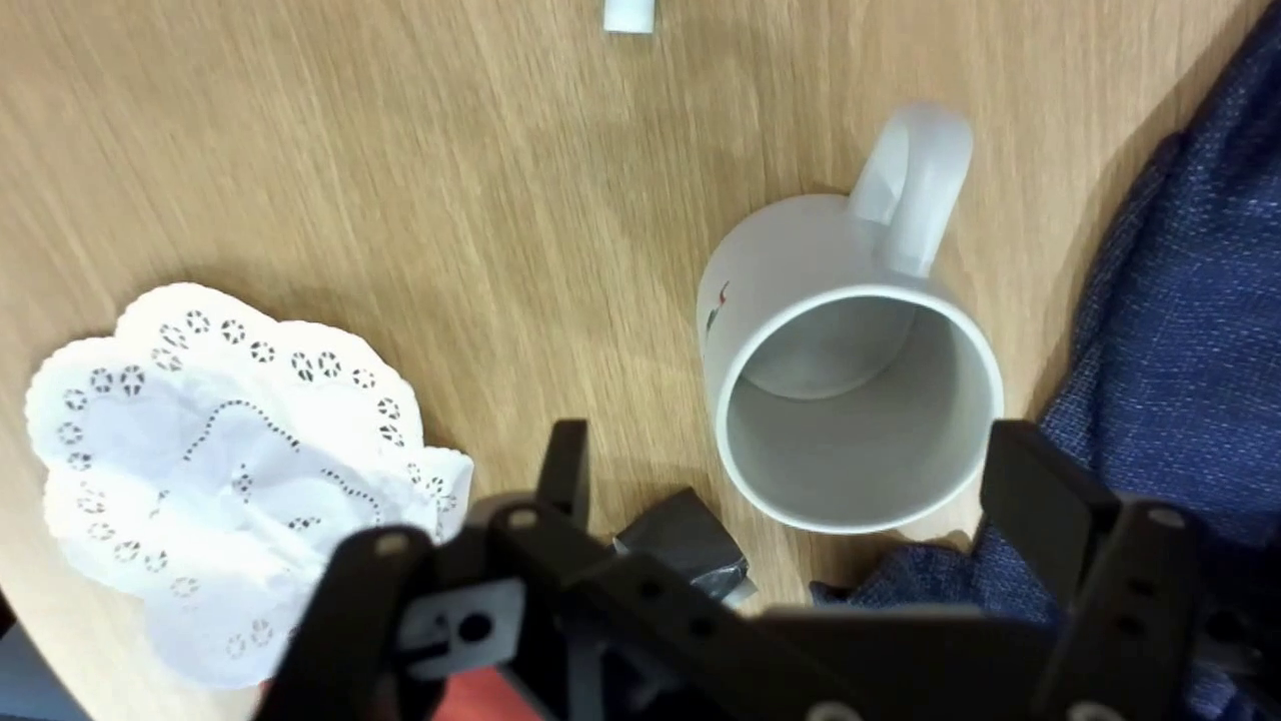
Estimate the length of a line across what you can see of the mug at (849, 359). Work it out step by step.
True span ~ 12.6 cm
Endpoints: (830, 195), (870, 532)
Apparent span = sqrt((870 - 830)**2 + (532 - 195)**2) = 339 px
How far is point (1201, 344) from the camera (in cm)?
30.1
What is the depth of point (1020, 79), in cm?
27.8
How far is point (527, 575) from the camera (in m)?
0.105
